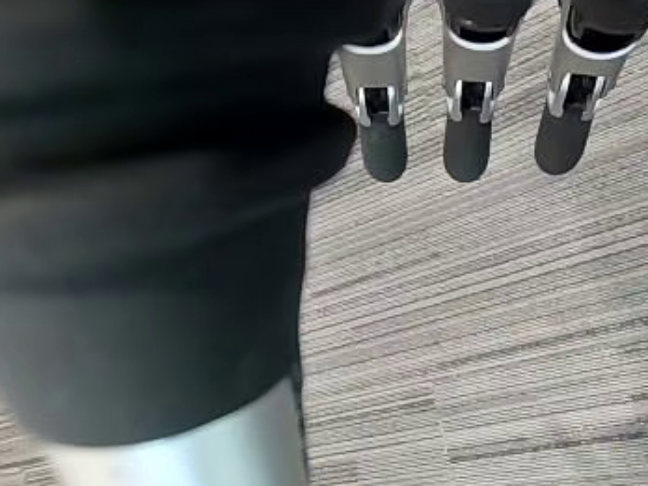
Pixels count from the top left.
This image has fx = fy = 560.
- the spot at pixel x=397, y=36 depth from viewpoint (m): 0.129
- less depth (the spot at pixel x=289, y=360 vs the spot at pixel x=364, y=92): spot at pixel x=289, y=360
- camera depth of the spot at pixel x=412, y=410 (m): 0.701
- the spot at pixel x=516, y=161 compared to the spot at pixel x=360, y=99, nearer: spot at pixel x=360, y=99
